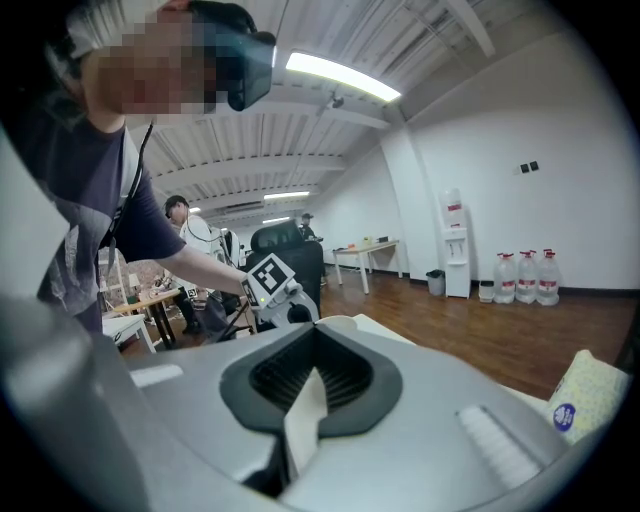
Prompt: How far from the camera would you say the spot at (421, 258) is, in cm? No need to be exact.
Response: Somewhere near 180 cm.

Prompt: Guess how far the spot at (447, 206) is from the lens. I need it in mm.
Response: Depth: 1272 mm.

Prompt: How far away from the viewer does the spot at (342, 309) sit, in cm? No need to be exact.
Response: 184 cm, roughly.

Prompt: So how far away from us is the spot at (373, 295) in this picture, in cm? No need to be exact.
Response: Roughly 200 cm.

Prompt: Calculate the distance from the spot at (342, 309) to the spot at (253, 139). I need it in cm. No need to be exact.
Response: About 286 cm, straight-line.

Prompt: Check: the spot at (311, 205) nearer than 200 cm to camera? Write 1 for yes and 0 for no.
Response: 0

